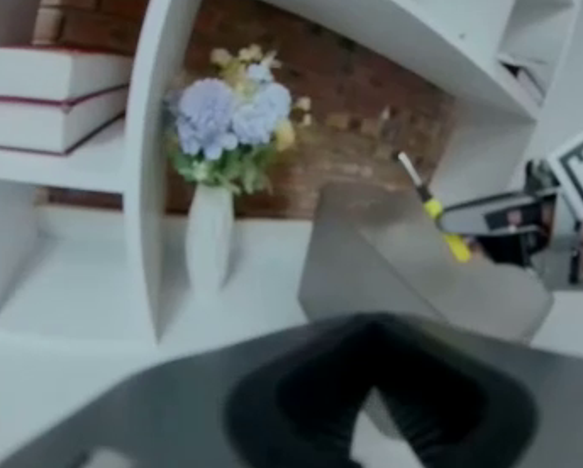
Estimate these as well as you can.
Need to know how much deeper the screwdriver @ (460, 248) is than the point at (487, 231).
From the viewpoint, the screwdriver @ (460, 248) is farther than the point at (487, 231) by approximately 39 millimetres.

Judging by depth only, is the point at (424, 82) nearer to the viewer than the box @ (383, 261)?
no

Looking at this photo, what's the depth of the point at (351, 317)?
Looking through the camera, the point at (351, 317) is about 106 millimetres away.

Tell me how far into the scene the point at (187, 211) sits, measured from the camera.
Looking through the camera, the point at (187, 211) is about 601 millimetres away.

